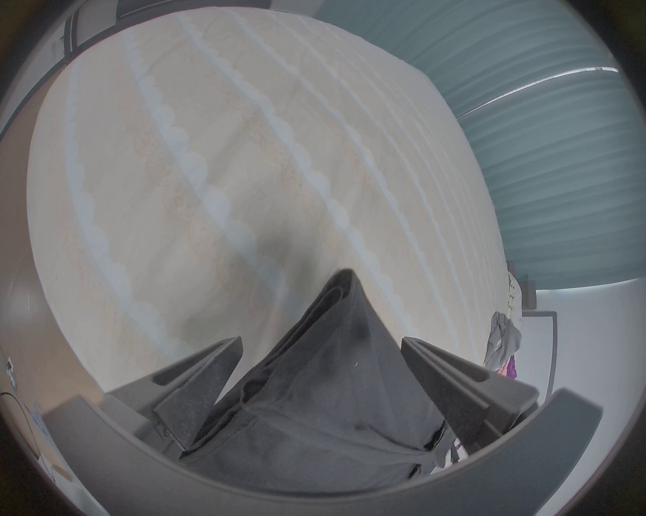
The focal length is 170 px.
What is the true 3D distance from point x=236, y=157 to point x=394, y=208? Give it in centimeters.
=> roughly 16.7 centimeters
Is the distance from the camera to point x=394, y=208 greater than the distance to point x=202, y=128?
=> yes
What depth would a depth sensor at the camera report for point x=299, y=129? Give it in centimeters.
=> roughly 13.3 centimeters
how far apart point x=415, y=209 and point x=202, y=128
Give it in centimeters.
=> roughly 24.3 centimeters
